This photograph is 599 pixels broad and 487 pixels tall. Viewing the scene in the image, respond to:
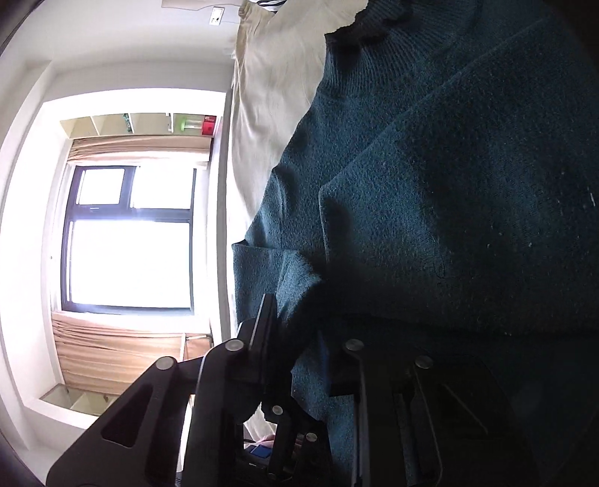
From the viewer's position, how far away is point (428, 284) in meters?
0.09

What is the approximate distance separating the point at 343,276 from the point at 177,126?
277.1cm

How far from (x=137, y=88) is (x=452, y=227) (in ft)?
7.82

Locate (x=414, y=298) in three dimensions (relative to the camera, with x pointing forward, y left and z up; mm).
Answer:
(95, -57, -27)

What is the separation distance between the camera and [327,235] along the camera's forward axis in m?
0.16

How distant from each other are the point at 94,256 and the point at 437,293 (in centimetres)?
296.8

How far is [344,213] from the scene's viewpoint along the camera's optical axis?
144 mm

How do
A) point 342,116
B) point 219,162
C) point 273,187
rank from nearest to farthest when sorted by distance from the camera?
point 342,116 < point 273,187 < point 219,162

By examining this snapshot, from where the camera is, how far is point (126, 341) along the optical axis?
1.64m

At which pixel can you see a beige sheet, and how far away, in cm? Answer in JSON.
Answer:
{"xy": [277, 85], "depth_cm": 27.4}

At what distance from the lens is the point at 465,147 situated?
68 mm

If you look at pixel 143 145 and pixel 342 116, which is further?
pixel 143 145

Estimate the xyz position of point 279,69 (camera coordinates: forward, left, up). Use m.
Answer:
(0.273, 0.019, 0.254)

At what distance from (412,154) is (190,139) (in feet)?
9.02

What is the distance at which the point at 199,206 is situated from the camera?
2462 mm

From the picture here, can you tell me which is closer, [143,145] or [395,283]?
[395,283]

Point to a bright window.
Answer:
(130, 243)

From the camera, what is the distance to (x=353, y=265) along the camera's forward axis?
0.13 m

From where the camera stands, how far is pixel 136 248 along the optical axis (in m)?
2.19

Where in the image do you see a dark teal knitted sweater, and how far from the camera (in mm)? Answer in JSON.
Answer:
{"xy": [431, 187], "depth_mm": 87}
